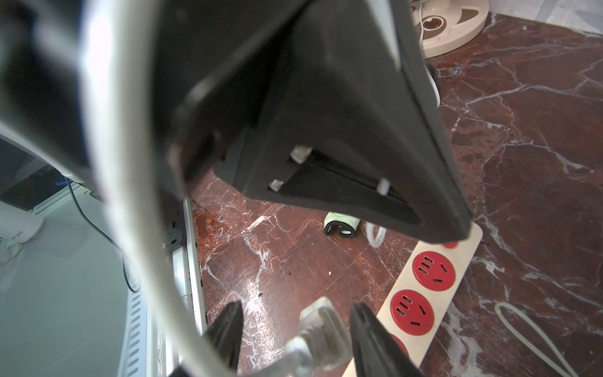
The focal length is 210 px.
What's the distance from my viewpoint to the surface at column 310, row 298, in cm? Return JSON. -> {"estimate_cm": 26.8}
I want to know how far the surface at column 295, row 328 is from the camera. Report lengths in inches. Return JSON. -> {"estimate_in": 10.1}
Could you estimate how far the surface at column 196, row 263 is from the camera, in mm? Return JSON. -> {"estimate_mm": 353}
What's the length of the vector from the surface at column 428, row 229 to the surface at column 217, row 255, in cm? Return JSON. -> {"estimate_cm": 33.4}
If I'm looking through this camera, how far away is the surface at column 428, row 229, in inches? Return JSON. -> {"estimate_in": 2.9}
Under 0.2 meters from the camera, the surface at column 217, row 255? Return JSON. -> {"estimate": false}
